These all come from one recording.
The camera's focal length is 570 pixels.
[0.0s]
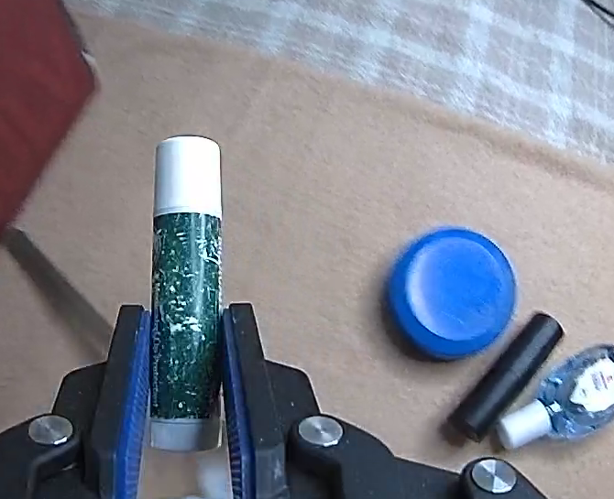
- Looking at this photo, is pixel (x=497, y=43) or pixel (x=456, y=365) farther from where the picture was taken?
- Pixel (x=497, y=43)
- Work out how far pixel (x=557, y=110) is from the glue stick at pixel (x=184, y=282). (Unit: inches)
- 8.4 in
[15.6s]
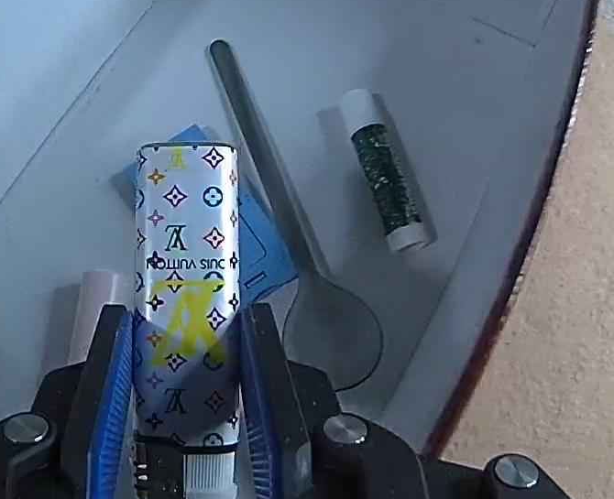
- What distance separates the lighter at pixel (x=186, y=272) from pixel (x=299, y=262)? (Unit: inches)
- 4.3 in
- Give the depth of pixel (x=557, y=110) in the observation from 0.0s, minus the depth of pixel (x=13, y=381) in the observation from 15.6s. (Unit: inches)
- 1.9 in
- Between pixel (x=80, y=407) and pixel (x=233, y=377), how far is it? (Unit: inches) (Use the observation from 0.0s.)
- 1.1 in
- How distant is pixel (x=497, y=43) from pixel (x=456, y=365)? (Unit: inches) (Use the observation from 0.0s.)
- 6.3 in
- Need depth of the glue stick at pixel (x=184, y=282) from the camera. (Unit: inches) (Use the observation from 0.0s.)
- 4.6 in
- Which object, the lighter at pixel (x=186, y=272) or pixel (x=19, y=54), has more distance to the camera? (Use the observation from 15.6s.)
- Pixel (x=19, y=54)
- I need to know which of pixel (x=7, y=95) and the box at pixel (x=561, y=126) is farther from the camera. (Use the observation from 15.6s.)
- Pixel (x=7, y=95)
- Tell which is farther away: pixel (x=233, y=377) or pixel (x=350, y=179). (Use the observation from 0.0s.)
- Pixel (x=350, y=179)
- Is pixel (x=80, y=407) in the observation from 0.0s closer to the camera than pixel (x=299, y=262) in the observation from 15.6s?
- Yes
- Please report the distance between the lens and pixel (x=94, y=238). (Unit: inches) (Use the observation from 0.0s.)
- 8.9 in
